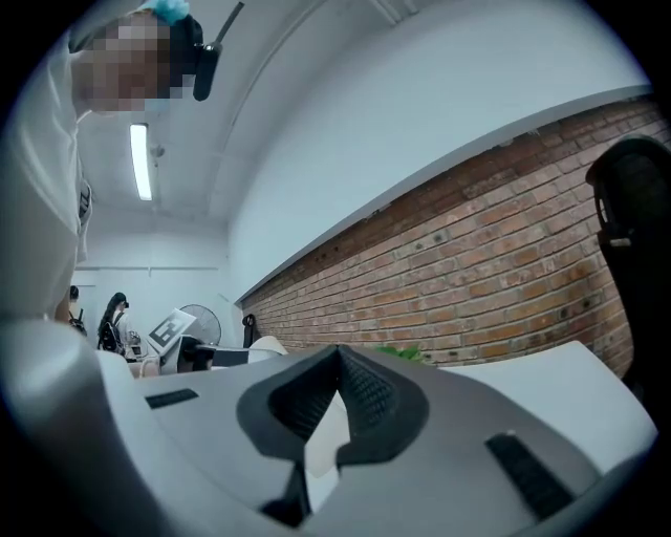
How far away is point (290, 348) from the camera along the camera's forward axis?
1.361 metres

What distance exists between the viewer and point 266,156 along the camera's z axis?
151.8 centimetres

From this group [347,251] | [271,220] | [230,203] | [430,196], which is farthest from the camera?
[230,203]

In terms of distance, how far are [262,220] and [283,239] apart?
53.1 centimetres

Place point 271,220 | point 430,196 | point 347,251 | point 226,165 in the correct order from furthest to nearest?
point 226,165 > point 271,220 > point 347,251 > point 430,196

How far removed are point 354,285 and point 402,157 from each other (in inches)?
25.78

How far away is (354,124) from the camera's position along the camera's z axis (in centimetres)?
68.5

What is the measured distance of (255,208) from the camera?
1.649 meters

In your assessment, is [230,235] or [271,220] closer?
[271,220]

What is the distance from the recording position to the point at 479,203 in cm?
45.6

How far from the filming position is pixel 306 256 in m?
1.178

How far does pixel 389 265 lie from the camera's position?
726mm

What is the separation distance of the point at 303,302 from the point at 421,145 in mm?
1196

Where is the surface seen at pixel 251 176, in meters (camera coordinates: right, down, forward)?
(-1.231, -1.298, 1.888)

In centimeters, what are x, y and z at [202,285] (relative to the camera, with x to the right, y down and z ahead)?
(-240.2, 30.6, 230.0)

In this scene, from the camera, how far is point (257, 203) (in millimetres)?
1596

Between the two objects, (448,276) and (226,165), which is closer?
(448,276)

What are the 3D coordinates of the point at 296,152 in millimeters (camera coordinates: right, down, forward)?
(-336, -928, 1079)

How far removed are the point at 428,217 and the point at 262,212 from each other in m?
1.483

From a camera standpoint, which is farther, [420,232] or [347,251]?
[347,251]

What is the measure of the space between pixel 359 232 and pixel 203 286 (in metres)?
2.941

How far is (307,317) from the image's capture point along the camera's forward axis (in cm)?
116.9

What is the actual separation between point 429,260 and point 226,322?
3.118 m
